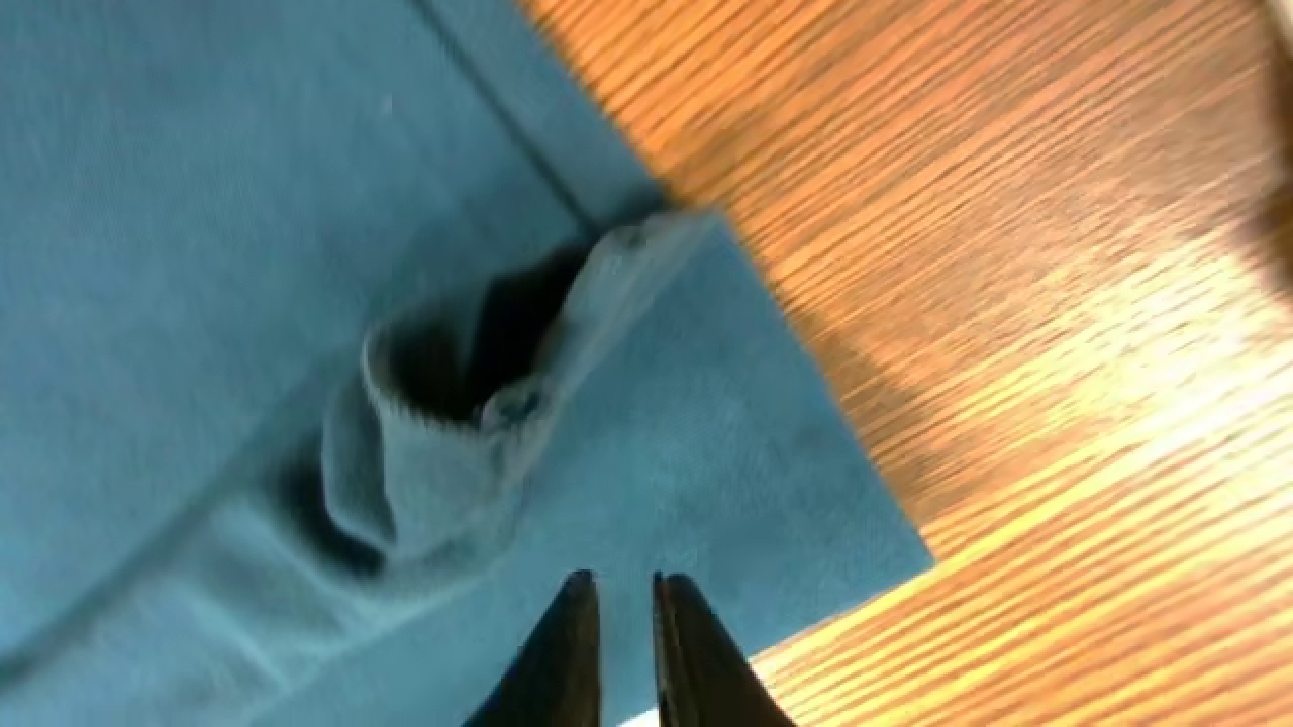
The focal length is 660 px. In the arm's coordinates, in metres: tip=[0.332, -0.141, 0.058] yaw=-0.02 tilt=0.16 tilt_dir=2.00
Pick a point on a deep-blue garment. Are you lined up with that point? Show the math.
Deep-blue garment: pixel (370, 406)
Where the gripper would land: (661, 426)
Error right in the image ≈ -0.072 m
Error up in the image ≈ 0.004 m
Image right, in the arm's axes = (cos(yaw), sin(yaw)) = (cos(-0.02), sin(-0.02)) = (1.000, -0.020)
Image up, in the arm's axes = (-sin(yaw), cos(yaw)) = (0.020, 1.000)
Move = error right × image right + error up × image up = -0.072 × (1.000, -0.020) + 0.004 × (0.020, 1.000) = (-0.072, 0.005) m
Target = tip + move = (0.332, -0.141) + (-0.072, 0.005) = (0.260, -0.136) m
Length of the move = √((-0.072)² + 0.005²) = 0.072 m
Lined up (within 0.02 m)? 0.072 ≥ 0.02, so no
